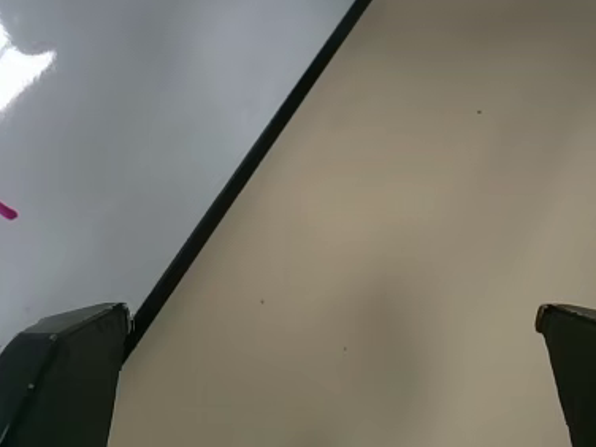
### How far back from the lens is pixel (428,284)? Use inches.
6.8 inches.

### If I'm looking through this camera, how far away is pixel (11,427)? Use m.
0.060 meters.

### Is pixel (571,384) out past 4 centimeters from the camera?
Yep.

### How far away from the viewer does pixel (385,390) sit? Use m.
0.157 meters.

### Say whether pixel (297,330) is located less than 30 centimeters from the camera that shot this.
Yep.

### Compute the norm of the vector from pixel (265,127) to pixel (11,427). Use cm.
14.0 centimeters.

